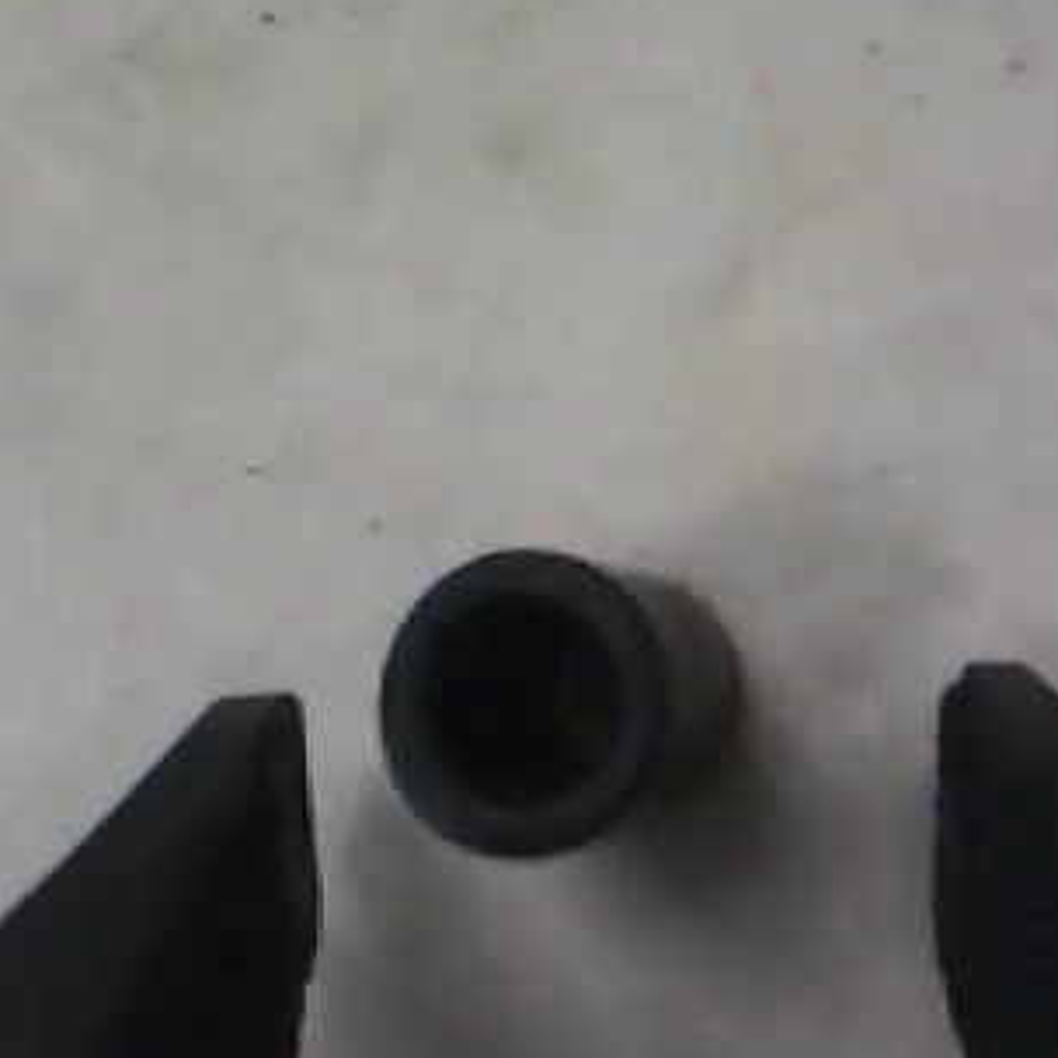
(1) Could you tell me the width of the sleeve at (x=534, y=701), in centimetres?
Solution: 1.9 centimetres
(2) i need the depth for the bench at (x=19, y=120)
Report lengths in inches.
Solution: 6.0 inches
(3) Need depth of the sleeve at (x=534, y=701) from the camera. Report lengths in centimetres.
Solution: 12.8 centimetres
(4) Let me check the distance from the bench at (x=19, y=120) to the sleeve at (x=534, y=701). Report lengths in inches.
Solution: 2.8 inches
